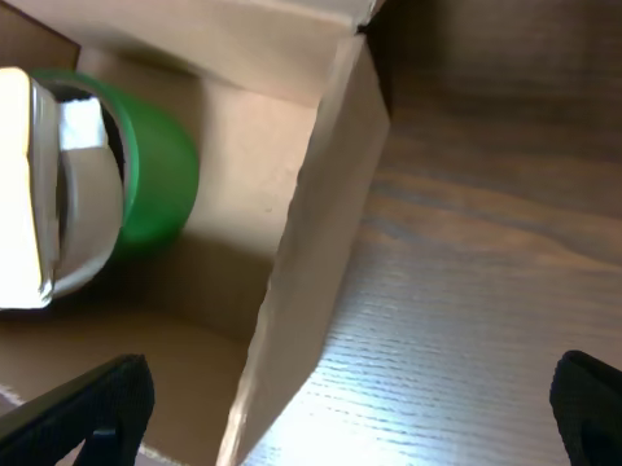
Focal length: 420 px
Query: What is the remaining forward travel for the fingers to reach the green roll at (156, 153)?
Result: 11 cm
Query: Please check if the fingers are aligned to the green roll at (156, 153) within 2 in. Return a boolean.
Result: False
